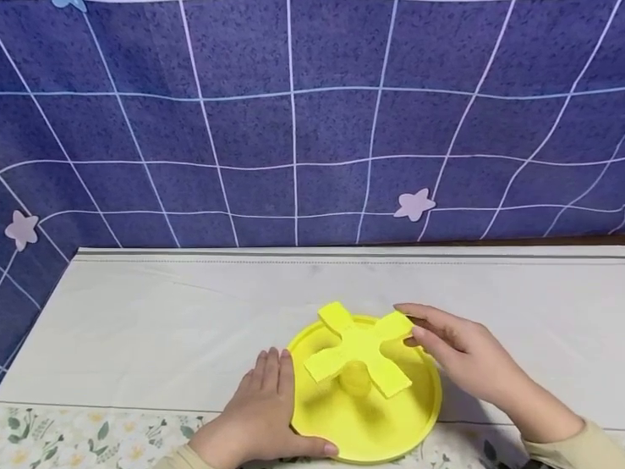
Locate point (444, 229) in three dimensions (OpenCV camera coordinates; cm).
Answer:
(21.6, -1.0, 67.4)

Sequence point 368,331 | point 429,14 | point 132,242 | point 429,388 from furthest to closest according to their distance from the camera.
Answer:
point 132,242
point 429,388
point 368,331
point 429,14

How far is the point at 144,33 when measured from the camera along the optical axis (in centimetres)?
38.8

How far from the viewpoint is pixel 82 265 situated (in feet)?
2.226

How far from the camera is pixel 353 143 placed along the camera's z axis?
53.2 centimetres

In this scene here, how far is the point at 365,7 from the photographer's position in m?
0.396

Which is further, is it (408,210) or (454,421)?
(408,210)

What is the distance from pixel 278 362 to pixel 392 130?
1.180 ft

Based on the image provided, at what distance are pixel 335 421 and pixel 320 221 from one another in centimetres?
31.6

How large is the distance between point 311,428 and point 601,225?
23.07 inches

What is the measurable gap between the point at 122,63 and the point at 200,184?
0.661 feet

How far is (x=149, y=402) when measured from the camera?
50.2cm

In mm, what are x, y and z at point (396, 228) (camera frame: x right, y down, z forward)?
(137, -11, 669)

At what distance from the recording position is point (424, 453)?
45.6cm

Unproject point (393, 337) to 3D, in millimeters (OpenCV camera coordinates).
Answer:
(87, 124, 445)

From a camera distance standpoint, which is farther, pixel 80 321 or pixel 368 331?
pixel 80 321

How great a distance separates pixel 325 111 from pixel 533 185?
332 millimetres

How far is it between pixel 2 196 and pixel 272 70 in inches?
16.89

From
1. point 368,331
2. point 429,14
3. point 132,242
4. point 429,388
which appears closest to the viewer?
point 429,14

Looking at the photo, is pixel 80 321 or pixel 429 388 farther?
pixel 80 321

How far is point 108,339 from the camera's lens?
0.570m

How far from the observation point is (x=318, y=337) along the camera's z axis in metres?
0.543

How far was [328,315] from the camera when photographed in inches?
18.41
